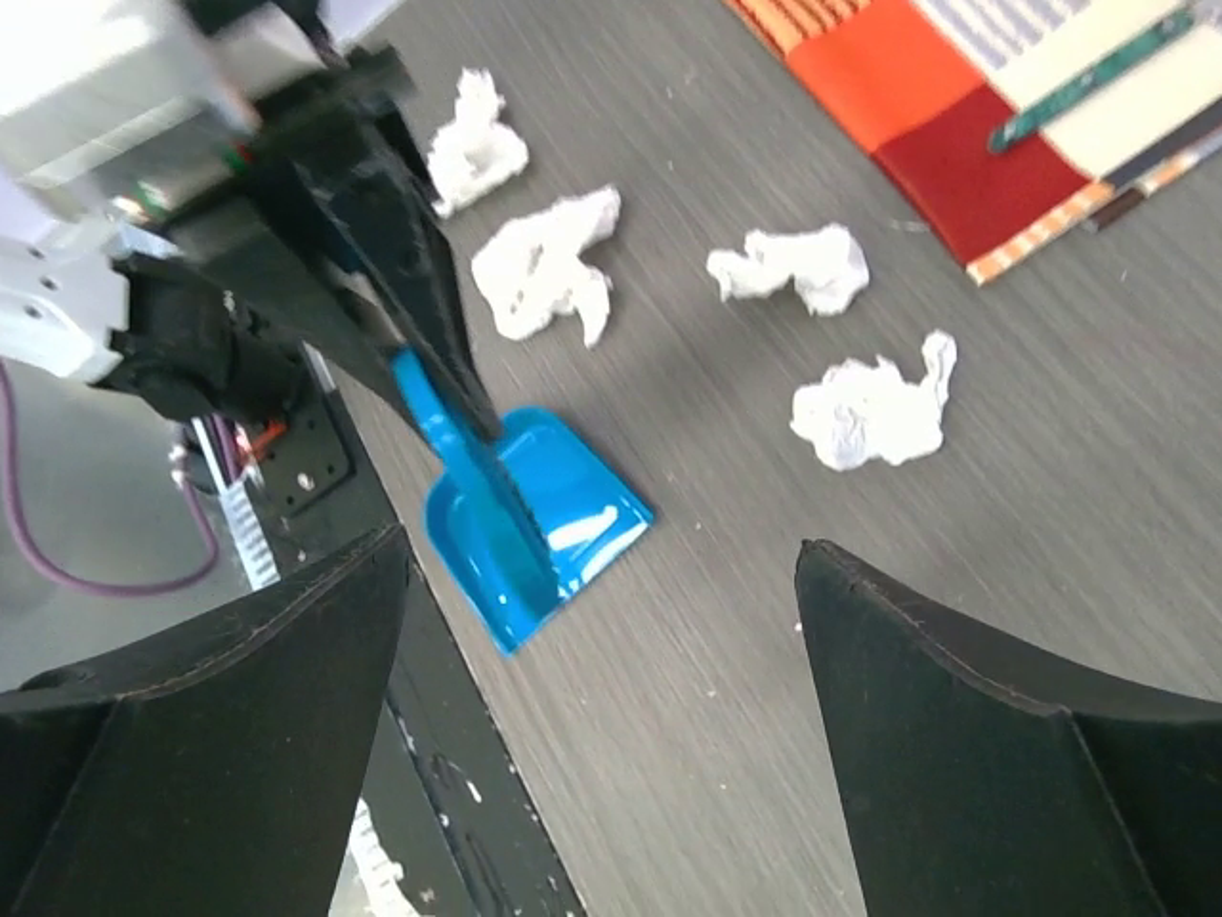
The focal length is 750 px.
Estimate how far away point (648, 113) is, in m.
0.51
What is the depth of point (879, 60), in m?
0.45
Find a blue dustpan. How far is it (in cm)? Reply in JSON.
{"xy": [527, 545], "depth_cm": 24.1}
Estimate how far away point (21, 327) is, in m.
0.39
